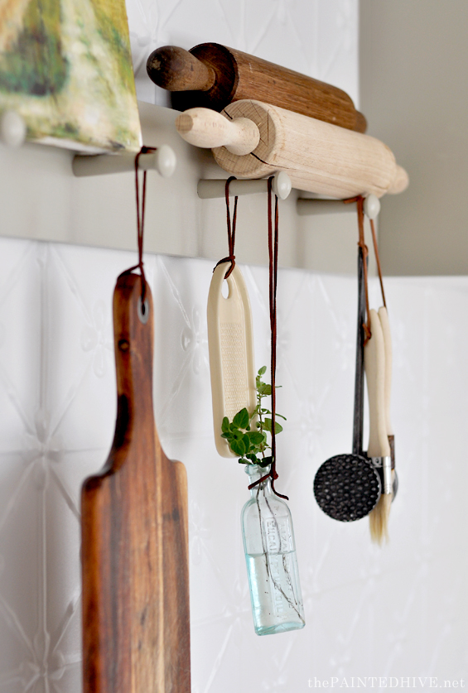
Out of the light wood rolling pin at [293, 150] and the basting brush at [378, 427], which one is the farther away? Tell me briefly.
Probably the basting brush.
the point at [364, 340] or the point at [29, 404] nearer to camera
Tell me briefly.
Should be the point at [29, 404].
The hanging ceramic tag at [229, 351] and the basting brush at [378, 427]: distance? Tell me briefly.
Roughly 20.2cm.
distance camera the glass bottle at [270, 559]
Answer in a sentence.
It's about 91.8cm away.
What is the true 3D distance from the glass bottle at [270, 559] to the light wood rolling pin at [293, 150]? Answer in a sentence.
The distance is about 36.0cm.
Depth of the hanging ceramic tag from the viewer? Tell me briefly.
92.4cm.
In this image, is the point at [312, 160] over 50cm away from the camera?
Yes
Can you tell how far the point at [20, 293] is from the camera? Tell me briefly.
83.3cm from the camera.
